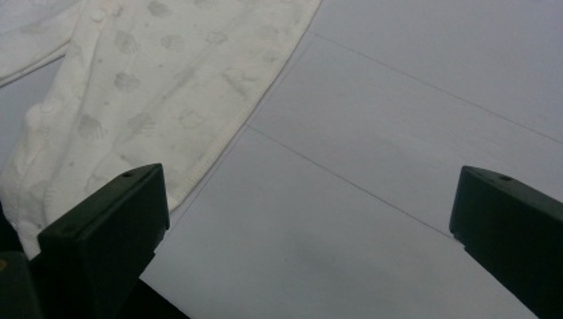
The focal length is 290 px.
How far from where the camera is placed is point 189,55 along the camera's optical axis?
0.209m

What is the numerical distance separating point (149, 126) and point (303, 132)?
9.9cm

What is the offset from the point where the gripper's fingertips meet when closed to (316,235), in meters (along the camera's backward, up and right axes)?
(-0.050, -0.037, 0.011)

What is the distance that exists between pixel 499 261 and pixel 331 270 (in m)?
0.092

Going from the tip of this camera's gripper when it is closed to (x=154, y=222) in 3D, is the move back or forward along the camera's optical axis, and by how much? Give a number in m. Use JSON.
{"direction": "back", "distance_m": 0.028}

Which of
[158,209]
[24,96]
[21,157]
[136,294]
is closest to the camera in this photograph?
[158,209]

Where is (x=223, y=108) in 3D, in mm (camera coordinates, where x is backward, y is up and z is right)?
(-192, 34, -38)

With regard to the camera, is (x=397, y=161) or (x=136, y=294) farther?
(x=397, y=161)

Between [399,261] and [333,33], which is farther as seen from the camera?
[333,33]

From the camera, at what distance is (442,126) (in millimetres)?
187

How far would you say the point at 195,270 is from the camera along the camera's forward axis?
0.157 m

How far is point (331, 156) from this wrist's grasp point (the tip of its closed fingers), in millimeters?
72

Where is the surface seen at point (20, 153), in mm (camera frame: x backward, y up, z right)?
(-175, 3, -159)

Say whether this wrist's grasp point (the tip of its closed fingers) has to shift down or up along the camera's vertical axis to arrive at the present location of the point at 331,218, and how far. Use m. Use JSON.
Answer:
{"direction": "down", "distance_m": 0.028}

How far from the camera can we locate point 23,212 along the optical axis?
0.165 meters

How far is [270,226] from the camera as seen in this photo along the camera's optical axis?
0.542ft

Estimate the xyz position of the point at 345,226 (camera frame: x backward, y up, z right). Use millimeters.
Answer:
(-164, -39, 37)

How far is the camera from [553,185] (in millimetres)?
171

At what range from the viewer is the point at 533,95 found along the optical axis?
0.195 m

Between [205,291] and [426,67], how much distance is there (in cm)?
20.5

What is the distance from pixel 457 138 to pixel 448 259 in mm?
76

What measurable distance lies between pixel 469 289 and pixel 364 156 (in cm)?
9.0

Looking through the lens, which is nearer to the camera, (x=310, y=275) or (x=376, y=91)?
(x=310, y=275)

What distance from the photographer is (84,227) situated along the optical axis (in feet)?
0.190

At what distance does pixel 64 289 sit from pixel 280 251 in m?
0.115

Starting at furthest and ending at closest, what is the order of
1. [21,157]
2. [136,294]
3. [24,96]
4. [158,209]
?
1. [24,96]
2. [21,157]
3. [136,294]
4. [158,209]

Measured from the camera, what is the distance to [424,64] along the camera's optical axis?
0.206 m
